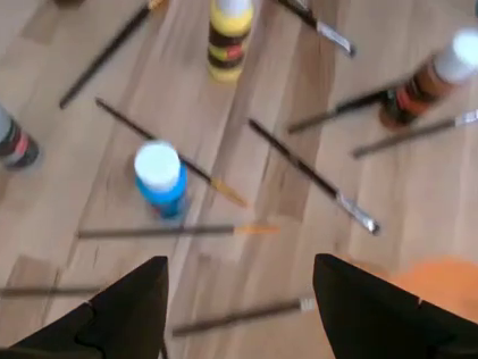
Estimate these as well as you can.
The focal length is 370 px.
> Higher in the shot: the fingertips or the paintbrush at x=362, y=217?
The paintbrush at x=362, y=217
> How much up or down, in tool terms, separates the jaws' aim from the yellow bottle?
Up 88 mm
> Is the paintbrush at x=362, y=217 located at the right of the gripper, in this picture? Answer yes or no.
Yes
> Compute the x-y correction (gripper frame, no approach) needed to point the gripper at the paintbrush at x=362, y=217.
Right 119 mm, down 68 mm
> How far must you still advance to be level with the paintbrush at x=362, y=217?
202 mm
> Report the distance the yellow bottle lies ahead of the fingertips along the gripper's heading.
213 mm
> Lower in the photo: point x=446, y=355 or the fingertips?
Point x=446, y=355
